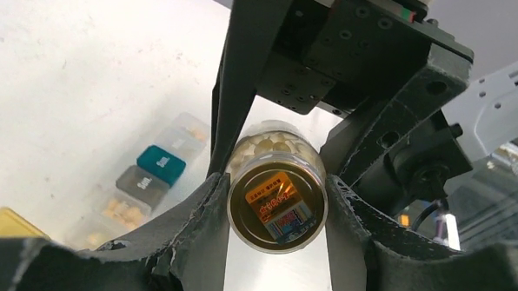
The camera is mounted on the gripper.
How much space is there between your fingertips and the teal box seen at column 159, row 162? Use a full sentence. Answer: Right now, the teal box seen at column 159, row 162 is 19.4 centimeters from the gripper tips.
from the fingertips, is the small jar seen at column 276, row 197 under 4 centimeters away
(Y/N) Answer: Y
